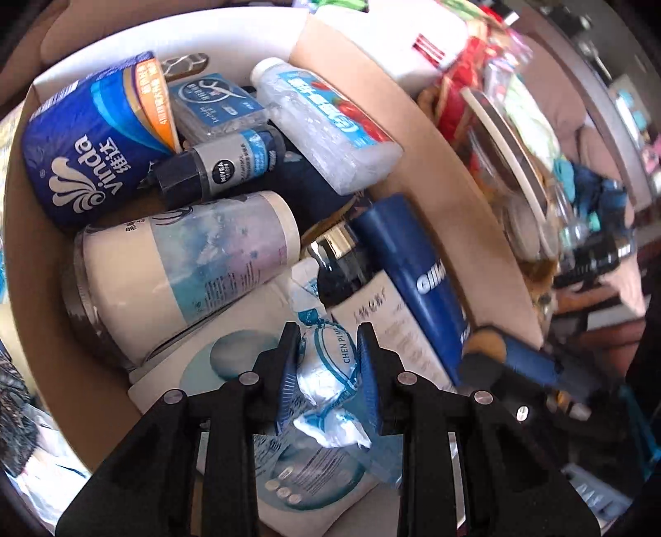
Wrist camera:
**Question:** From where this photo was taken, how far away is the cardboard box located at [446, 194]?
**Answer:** approximately 170 millimeters

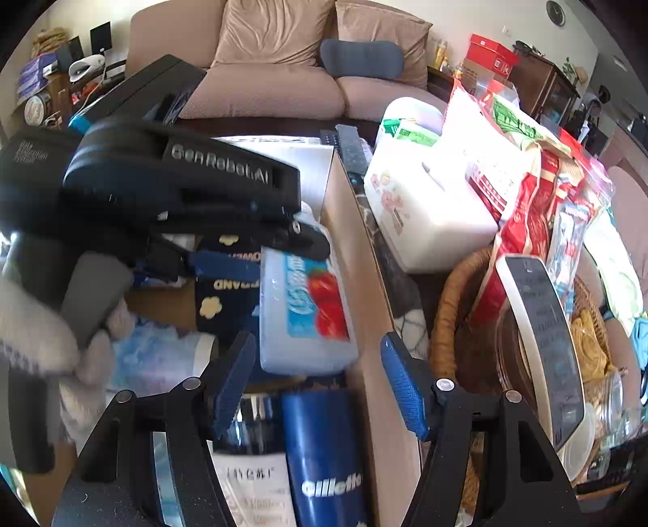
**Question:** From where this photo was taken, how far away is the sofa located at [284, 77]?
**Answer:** approximately 778 millimeters

